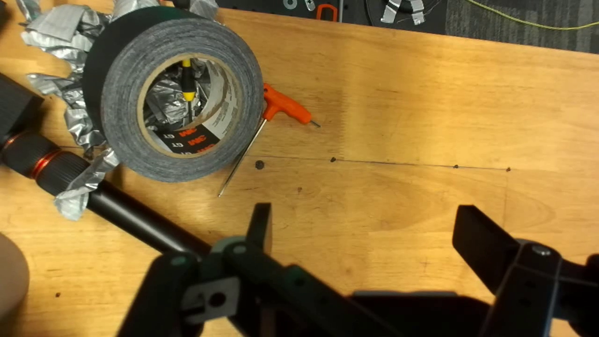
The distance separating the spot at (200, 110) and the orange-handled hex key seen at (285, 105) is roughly 8.0 cm.
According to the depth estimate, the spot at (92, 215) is 32.3 cm from the camera.
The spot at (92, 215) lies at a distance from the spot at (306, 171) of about 20.8 cm.
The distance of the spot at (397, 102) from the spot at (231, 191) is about 20.0 cm.
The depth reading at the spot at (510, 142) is 40.1 cm.
